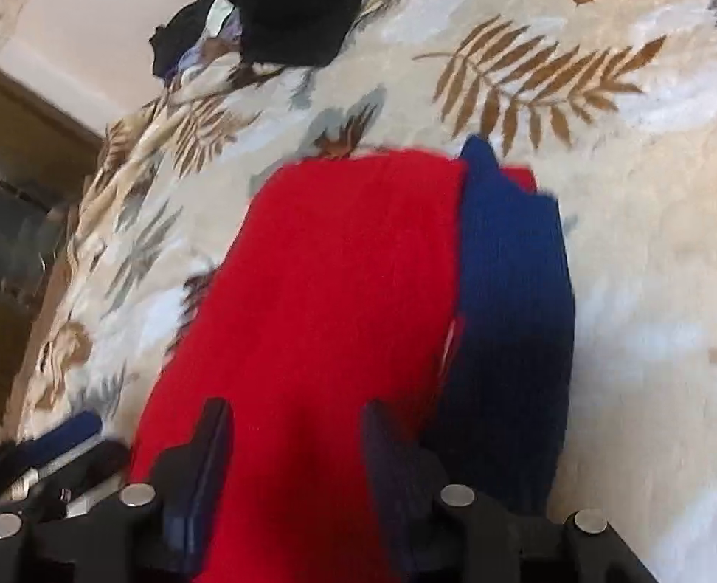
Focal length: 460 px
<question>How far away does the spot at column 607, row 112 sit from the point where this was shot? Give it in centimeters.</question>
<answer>20.5 centimeters</answer>
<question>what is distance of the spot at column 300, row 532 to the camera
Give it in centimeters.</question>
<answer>13.7 centimeters</answer>
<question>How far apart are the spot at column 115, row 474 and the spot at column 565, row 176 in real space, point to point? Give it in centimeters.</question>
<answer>26.4 centimeters</answer>
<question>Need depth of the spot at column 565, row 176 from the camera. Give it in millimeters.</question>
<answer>210 millimeters</answer>
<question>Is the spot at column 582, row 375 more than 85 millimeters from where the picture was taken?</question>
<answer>yes</answer>
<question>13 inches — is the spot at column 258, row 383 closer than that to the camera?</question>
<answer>yes</answer>
